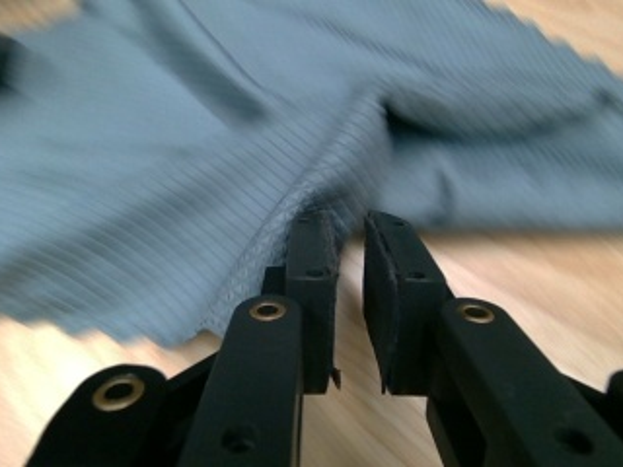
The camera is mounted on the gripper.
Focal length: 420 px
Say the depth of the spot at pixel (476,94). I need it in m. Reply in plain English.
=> Looks like 0.126 metres.
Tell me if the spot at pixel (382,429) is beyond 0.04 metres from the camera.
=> yep
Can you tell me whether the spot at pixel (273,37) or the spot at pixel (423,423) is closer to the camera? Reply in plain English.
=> The spot at pixel (423,423) is closer.
